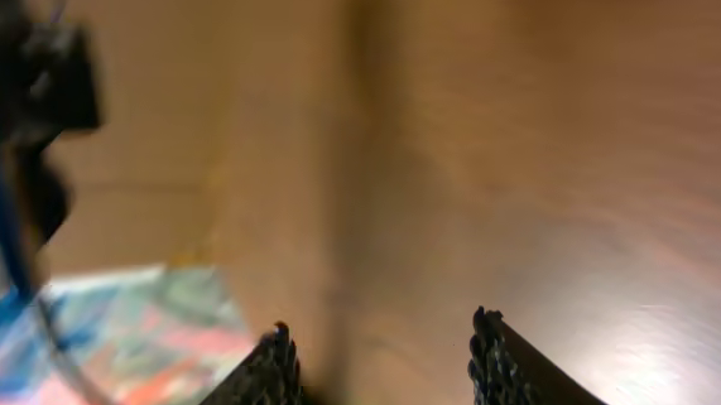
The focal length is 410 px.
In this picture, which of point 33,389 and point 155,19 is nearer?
point 155,19

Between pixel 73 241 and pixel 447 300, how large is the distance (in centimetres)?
79.0

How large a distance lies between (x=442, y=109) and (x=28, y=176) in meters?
0.307

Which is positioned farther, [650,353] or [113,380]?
[113,380]

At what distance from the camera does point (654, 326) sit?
21.7cm

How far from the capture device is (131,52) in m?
0.732

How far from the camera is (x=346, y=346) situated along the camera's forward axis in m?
0.474

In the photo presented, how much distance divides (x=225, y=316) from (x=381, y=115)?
0.852 m

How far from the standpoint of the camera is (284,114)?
0.588m

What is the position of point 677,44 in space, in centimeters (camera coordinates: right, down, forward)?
(16.3, -8.1, 20.6)

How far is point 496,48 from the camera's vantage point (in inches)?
11.62

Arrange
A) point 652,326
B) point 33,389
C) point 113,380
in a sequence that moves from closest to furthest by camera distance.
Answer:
point 652,326, point 33,389, point 113,380

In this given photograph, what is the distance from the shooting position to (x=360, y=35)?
1.414 ft

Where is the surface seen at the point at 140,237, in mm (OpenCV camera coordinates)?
(-465, 75, 874)

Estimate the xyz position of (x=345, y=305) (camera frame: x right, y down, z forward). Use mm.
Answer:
(-17, 120, 474)

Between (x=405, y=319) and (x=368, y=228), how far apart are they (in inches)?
3.99

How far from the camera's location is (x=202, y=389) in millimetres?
1127

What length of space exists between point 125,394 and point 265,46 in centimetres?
91.6

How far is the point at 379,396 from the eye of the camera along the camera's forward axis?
1.399 ft

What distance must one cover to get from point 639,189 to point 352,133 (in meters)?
0.287

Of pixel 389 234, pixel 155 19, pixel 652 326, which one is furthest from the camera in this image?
pixel 155 19

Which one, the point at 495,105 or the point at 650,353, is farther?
the point at 495,105

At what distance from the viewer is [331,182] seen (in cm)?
49.0
